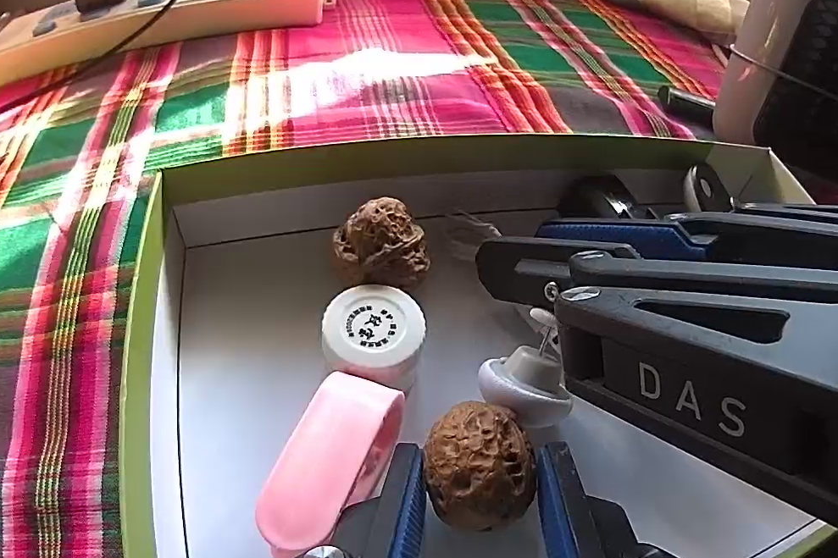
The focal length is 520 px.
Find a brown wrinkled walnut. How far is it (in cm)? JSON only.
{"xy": [476, 452], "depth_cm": 10.9}
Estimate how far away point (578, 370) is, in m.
0.089
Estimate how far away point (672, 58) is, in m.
0.337
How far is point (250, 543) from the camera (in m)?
0.110
